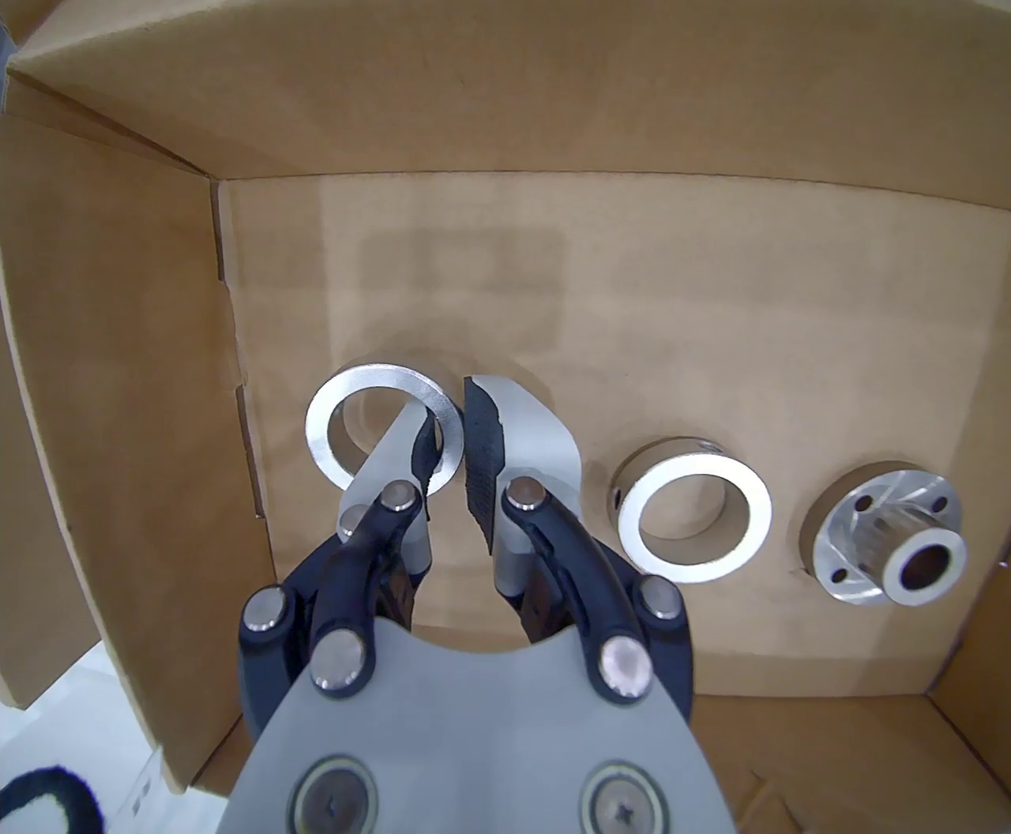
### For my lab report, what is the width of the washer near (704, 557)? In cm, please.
5.0 cm

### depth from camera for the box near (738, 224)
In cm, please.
11.2 cm

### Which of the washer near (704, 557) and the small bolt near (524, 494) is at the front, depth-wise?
the small bolt

